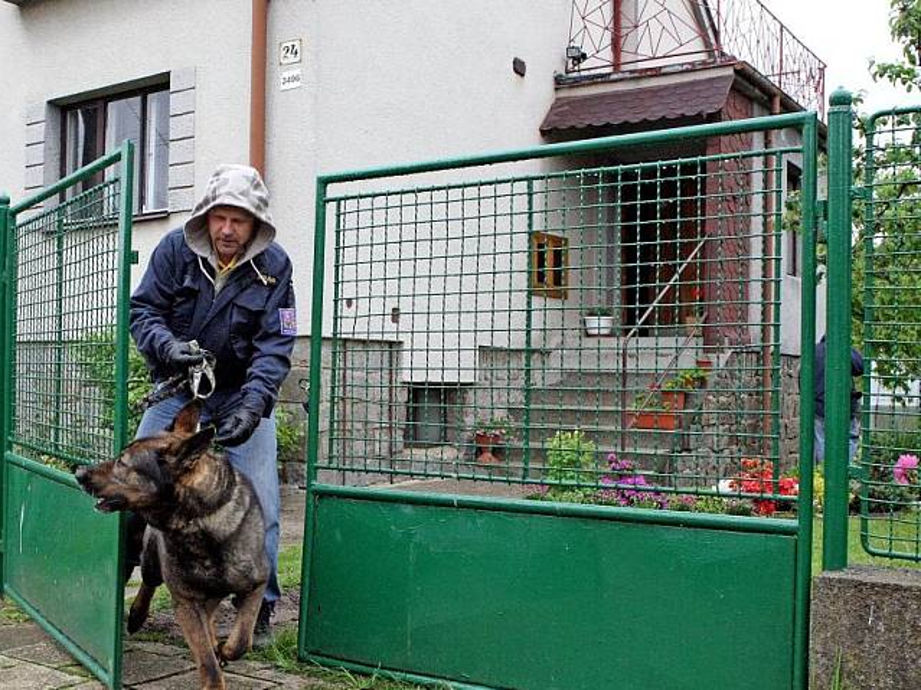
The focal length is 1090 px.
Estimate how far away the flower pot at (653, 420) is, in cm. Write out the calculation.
Endpoints: (627, 419), (678, 422)
True size ≈ 20.3 cm
Size in the image = √((678 - 627)² + (422 - 419)²) = 51 px
Distance from the camera = focal length × true size / size in the image = 1090 × 20.3 / 51 = 433.9 cm
